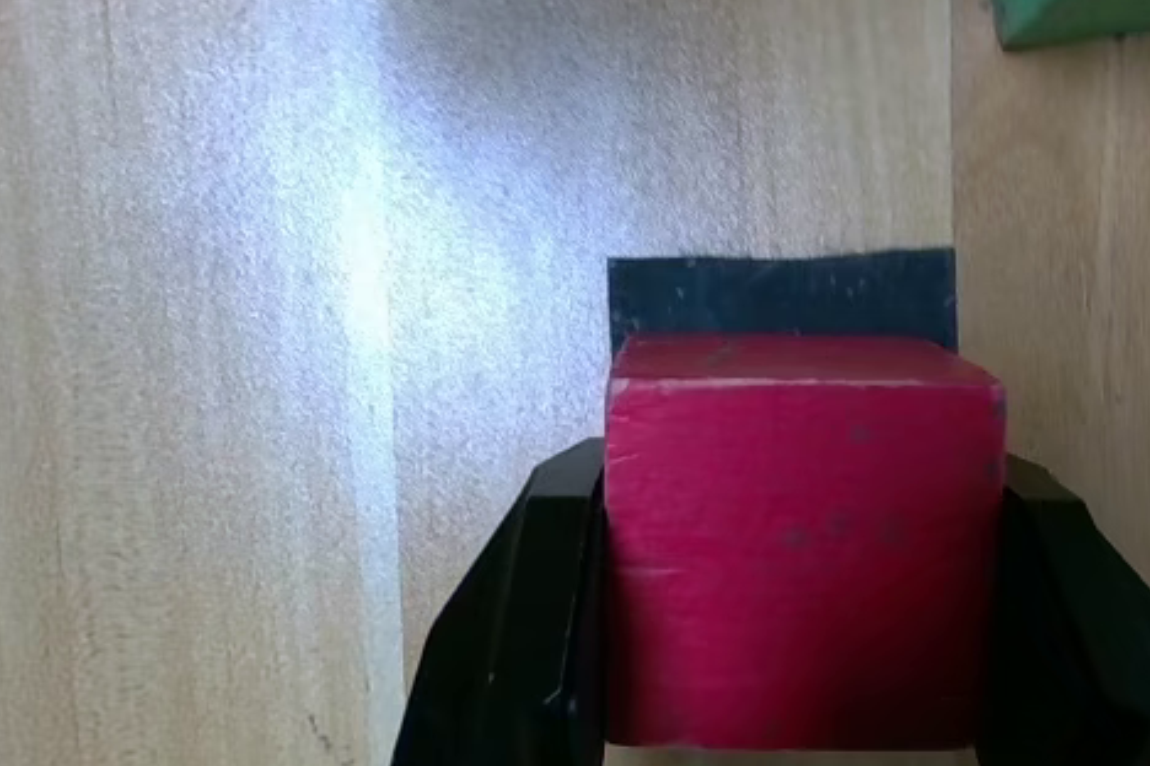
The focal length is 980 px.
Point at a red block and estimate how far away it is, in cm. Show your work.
Position in the image: (799, 563)
Edge pixels: (608, 542), (993, 542)
Apparent size = 993 − 608 = 385 px
True size ≈ 4.0 cm
Distance = focal length × true size / apparent size = 980 × 4.0 / 385 = 10.2 cm
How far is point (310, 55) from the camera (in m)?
0.139
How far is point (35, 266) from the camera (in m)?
0.142
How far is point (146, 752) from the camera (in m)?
0.145
